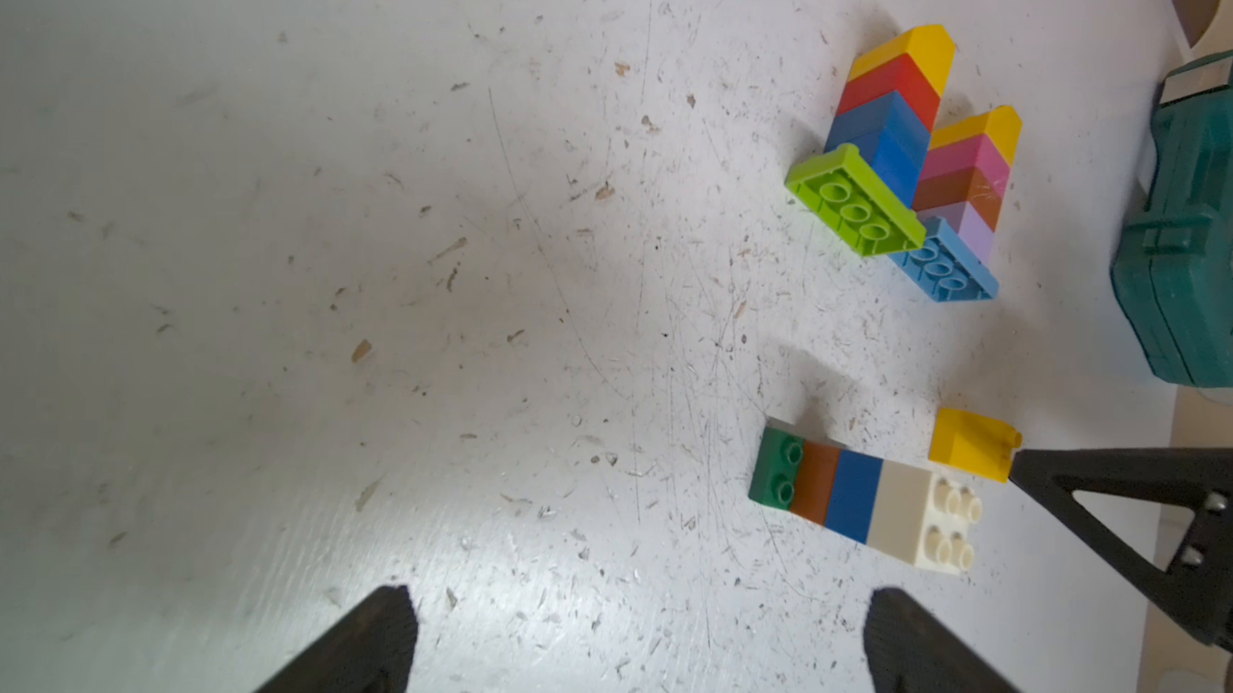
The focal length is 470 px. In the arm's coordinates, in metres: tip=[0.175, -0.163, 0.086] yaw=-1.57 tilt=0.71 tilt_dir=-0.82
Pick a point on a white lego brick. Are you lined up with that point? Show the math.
White lego brick: pixel (925, 512)
Spot straight below the gripper: (521, 504)
Offset right in the image ≈ 0.119 m
Offset up in the image ≈ -0.004 m
Image right, in the arm's axes = (cos(yaw), sin(yaw)) = (cos(-1.57), sin(-1.57)) = (0.001, -1.000)
Image up, in the arm's axes = (-sin(yaw), cos(yaw)) = (1.000, 0.001)
Move = offset right · image right + offset up · image up = 0.119 · (0.001, -1.000) + (-0.004) · (1.000, 0.001) = (-0.004, -0.119) m
Goal = tip + move = (0.175, -0.163) + (-0.004, -0.119) = (0.171, -0.282) m
Length of the move = √((-0.004)² + (-0.119)²) = 0.119 m
Lined up (within 0.02 m)? 0.119 ≥ 0.02, so no
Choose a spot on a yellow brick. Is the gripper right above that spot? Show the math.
Yellow brick: pixel (925, 41)
Spot straight below the gripper: (521, 504)
Offset right in the image ≈ 0.176 m
Offset up in the image ≈ 0.181 m
Image right, in the arm's axes = (cos(yaw), sin(yaw)) = (cos(-1.57), sin(-1.57)) = (0.001, -1.000)
Image up, in the arm's axes = (-sin(yaw), cos(yaw)) = (1.000, 0.001)
Move = offset right · image right + offset up · image up = 0.176 · (0.001, -1.000) + 0.181 · (1.000, 0.001) = (0.181, -0.176) m
Goal = tip + move = (0.175, -0.163) + (0.181, -0.176) = (0.356, -0.339) m
Length of the move = √(0.181² + (-0.176)²) = 0.252 m
Lined up (within 0.02 m)? 0.252 ≥ 0.02, so no
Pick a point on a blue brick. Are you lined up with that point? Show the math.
Blue brick: pixel (948, 272)
Spot straight below the gripper: (521, 504)
Offset right in the image ≈ 0.219 m
Offset up in the image ≈ 0.086 m
Image right, in the arm's axes = (cos(yaw), sin(yaw)) = (cos(-1.57), sin(-1.57)) = (0.001, -1.000)
Image up, in the arm's axes = (-sin(yaw), cos(yaw)) = (1.000, 0.001)
Move = offset right · image right + offset up · image up = 0.219 · (0.001, -1.000) + 0.086 · (1.000, 0.001) = (0.086, -0.219) m
Goal = tip + move = (0.175, -0.163) + (0.086, -0.219) = (0.261, -0.382) m
Length of the move = √(0.086² + (-0.219)²) = 0.235 m
Lined up (within 0.02 m)? 0.235 ≥ 0.02, so no
